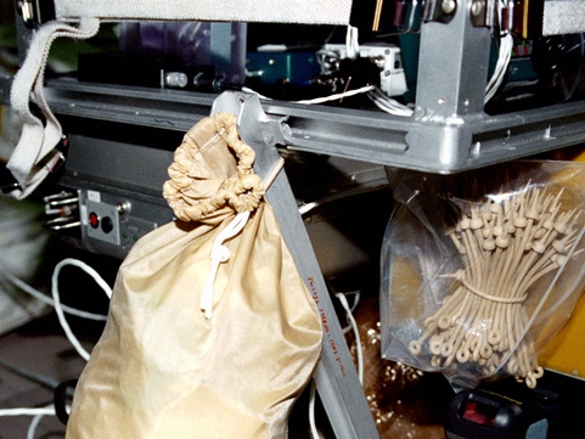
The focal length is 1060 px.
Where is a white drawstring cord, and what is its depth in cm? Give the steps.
Location: (220, 258)
Edge pixels: (202, 310), (238, 213)
Span in the image = √((238 - 202)² + (310 - 213)²) = 103 px
True span ≈ 10.5 cm
Distance = focal length × true span / span in the image = 1060 × 10.5 / 103 = 108.1 cm
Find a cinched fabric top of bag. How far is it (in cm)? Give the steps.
Location: (213, 173)
Edge pixels: (202, 221), (226, 113)
Span in the image = √((226 - 202)² + (221 - 113)²) = 111 px
True span ≈ 11.4 cm
Distance = focal length × true span / span in the image = 1060 × 11.4 / 111 = 108.9 cm
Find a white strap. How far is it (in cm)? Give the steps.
Location: (33, 125)
Edge pixels: (21, 197), (56, 21)
Span in the image = √((56 - 21)² + (197 - 21)²) = 179 px
True span ≈ 22.7 cm
Distance = focal length × true span / span in the image = 1060 × 22.7 / 179 = 134.4 cm
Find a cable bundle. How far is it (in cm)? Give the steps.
Location: (498, 282)
Edge pixels: (461, 367), (539, 190)
Span in the image = √((539 - 461)² + (367 - 190)²) = 193 px
True span ≈ 21.2 cm
Distance = focal length × true span / span in the image = 1060 × 21.2 / 193 = 116.4 cm
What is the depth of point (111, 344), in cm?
114.2
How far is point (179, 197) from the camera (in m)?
1.09
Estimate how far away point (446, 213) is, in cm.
117.0
